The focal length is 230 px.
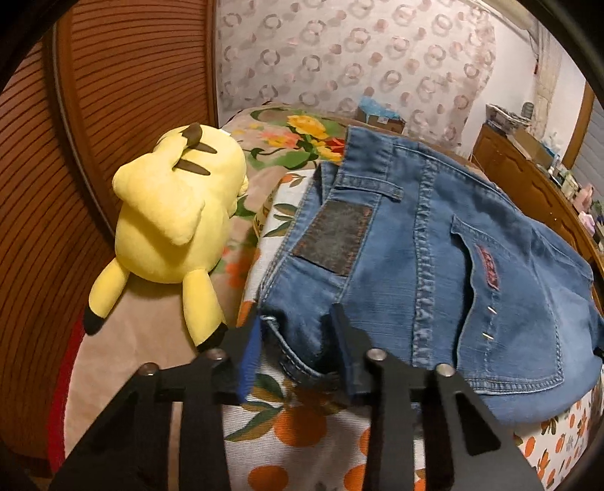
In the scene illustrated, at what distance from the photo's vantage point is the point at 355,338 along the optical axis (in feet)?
0.286

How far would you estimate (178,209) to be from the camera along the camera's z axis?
1.004ft

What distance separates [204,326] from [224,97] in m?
1.947

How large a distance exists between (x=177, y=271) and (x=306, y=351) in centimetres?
30.9

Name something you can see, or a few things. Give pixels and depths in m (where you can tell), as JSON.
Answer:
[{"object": "wooden slatted wall", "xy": [94, 113]}, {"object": "yellow plush toy", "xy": [174, 223], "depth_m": 0.297}, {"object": "orange-print bedspread", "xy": [295, 434], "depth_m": 0.091}]

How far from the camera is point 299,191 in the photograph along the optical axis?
0.208 metres

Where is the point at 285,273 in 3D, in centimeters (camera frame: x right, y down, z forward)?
(-0.6, 1.1, 13.1)

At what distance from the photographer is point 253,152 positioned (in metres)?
0.678

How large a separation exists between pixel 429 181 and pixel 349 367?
0.582 ft

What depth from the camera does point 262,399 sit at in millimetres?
102

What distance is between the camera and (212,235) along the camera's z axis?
39.2cm

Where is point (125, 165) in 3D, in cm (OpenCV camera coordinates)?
(-28.2, -14.4, 28.9)

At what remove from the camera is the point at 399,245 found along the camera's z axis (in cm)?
15.0

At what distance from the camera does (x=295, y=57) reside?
1.275 m

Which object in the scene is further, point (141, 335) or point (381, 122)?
point (381, 122)

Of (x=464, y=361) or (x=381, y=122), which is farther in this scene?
(x=381, y=122)

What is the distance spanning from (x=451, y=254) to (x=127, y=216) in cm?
41.8

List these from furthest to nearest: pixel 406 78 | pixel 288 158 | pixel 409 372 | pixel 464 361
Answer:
pixel 406 78 > pixel 288 158 > pixel 464 361 > pixel 409 372
